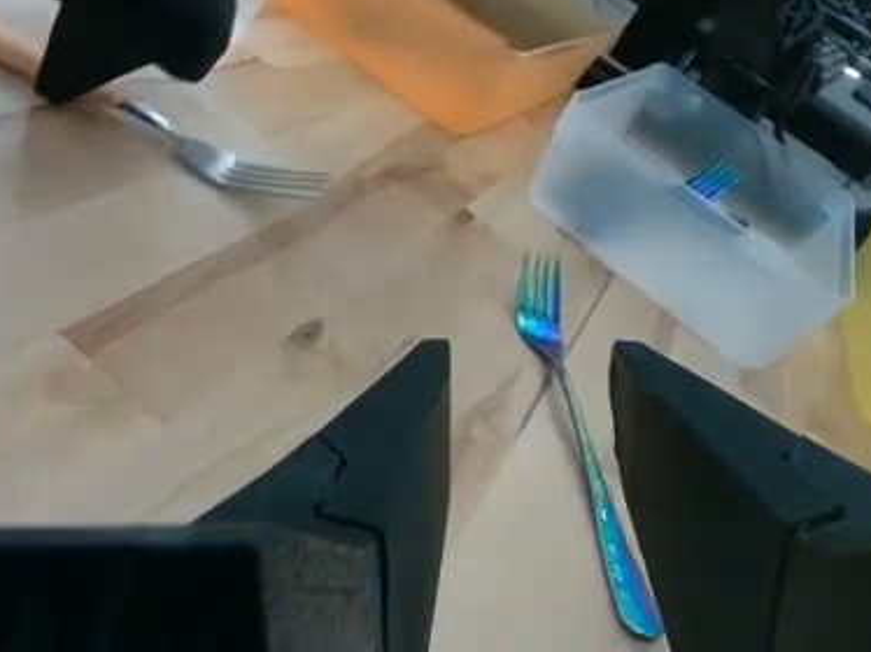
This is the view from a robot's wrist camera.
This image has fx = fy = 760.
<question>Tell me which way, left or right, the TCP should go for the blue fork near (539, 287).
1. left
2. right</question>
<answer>2.</answer>
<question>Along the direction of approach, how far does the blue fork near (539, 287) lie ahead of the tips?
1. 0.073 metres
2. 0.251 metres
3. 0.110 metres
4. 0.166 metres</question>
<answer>2.</answer>
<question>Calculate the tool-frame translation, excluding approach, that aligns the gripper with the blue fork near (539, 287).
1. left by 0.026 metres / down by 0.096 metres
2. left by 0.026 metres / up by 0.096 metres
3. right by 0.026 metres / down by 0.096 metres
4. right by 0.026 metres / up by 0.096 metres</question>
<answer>3.</answer>
